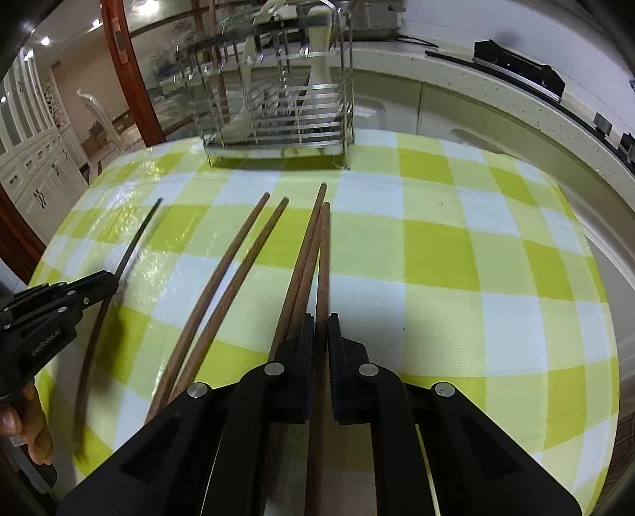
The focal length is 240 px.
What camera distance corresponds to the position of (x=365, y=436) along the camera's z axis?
9.9cm

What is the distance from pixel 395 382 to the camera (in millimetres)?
70

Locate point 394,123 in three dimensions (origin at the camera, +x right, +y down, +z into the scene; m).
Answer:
(0.135, -0.251, 0.378)

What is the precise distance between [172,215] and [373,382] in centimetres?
22.9

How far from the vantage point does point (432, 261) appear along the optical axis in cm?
15.5

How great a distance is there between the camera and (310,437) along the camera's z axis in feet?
0.330

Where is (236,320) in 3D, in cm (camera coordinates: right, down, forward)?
(-5.1, 3.6, 14.1)

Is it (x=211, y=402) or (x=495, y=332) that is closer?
(x=211, y=402)

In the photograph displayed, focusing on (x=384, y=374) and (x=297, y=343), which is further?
(x=297, y=343)

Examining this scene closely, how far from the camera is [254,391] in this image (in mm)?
66

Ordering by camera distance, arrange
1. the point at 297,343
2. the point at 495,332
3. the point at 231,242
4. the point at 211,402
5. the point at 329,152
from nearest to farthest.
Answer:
the point at 211,402 → the point at 297,343 → the point at 495,332 → the point at 231,242 → the point at 329,152

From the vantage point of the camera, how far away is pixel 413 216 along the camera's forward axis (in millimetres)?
180

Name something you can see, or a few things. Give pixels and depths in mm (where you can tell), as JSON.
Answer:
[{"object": "checked tabletop", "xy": [457, 245], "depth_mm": 161}, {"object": "wire metal utensil rack", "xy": [278, 114]}]

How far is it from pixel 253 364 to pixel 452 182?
0.741 feet

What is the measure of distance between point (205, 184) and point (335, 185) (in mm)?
136

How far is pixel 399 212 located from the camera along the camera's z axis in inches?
7.22

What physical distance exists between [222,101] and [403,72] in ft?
0.895

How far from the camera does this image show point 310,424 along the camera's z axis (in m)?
0.105
